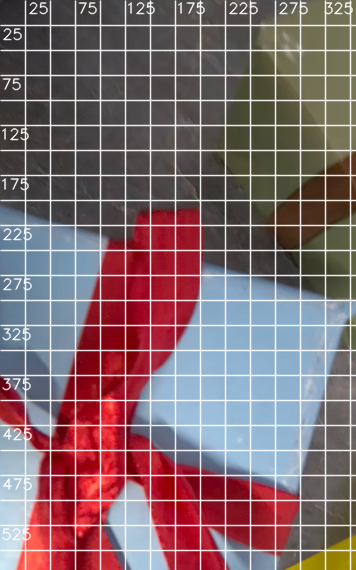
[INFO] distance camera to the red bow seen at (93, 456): 3.4 inches.
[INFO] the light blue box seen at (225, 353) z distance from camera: 4.1 inches.
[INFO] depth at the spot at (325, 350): 4.3 inches.
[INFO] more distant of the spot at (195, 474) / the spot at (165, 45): The spot at (165, 45).
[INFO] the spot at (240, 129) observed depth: 7.2 inches.
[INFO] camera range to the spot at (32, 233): 4.1 inches.
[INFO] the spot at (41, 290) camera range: 4.0 inches.
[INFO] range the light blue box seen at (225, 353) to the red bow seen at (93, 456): 1.7 inches.
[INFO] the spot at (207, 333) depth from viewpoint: 4.1 inches.
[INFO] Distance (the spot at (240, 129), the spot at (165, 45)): 2.7 inches.
